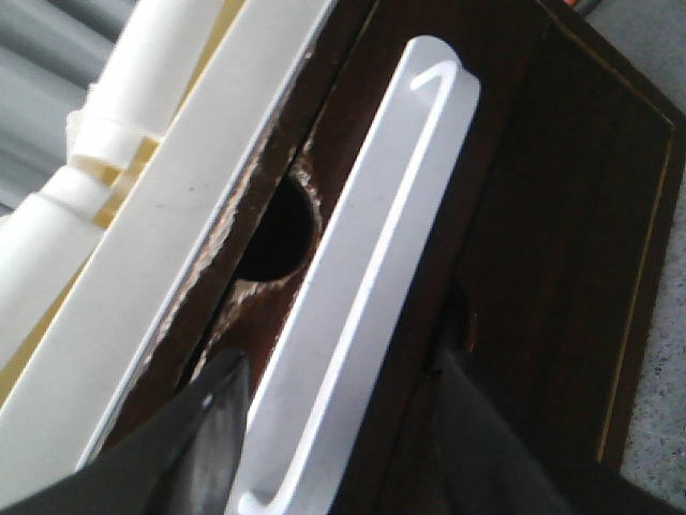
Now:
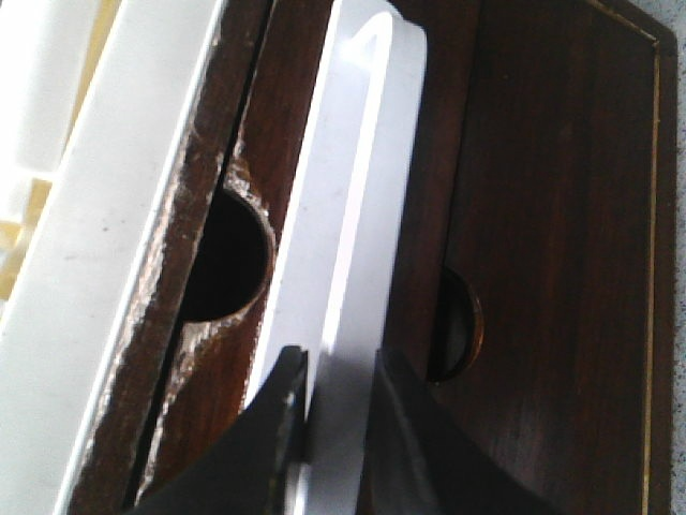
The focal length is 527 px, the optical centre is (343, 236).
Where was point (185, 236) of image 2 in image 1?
[253, 208]
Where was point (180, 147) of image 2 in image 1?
[263, 135]
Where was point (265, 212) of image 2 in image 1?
[317, 202]
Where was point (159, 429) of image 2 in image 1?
[202, 359]
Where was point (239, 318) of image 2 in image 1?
[280, 284]
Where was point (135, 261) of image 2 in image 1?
[209, 220]
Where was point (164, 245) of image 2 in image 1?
[236, 211]
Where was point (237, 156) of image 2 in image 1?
[306, 151]
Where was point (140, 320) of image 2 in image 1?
[206, 268]
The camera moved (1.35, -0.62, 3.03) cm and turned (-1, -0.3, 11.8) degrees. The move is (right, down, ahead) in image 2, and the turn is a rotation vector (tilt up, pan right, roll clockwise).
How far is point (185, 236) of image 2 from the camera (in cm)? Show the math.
In image 1: (253, 208)
Lens distortion: small
Corrected for the turn = (253, 208) rotated by (1, 0.3, -11.8) degrees = (251, 218)
Shift in x = 251 − 185 = 66 px
Pixels from centre = 251 − 343 = -92 px
Depth = (focal length × move right − pixels from centre × move ahead) ÷ shift = (527 × 1.35 − (-92) × 3.03) ÷ 66 = (711.45 − (-278.76)) ÷ 66 = 990.21 ÷ 66 = 15.0 cm
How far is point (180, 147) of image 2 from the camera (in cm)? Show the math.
In image 1: (263, 135)
Lens distortion: small
Corrected for the turn = (263, 135) rotated by (1, 0.3, -11.8) degrees = (246, 144)
Shift in x = 246 − 180 = 66 px
Pixels from centre = 246 − 343 = -97 px
Depth = (focal length × move right − pixels from centre × move ahead) ÷ shift = (527 × 1.35 − (-97) × 3.03) ÷ 66 = (711.45 − (-293.91)) ÷ 66 = 1005.36 ÷ 66 = 15.2 cm
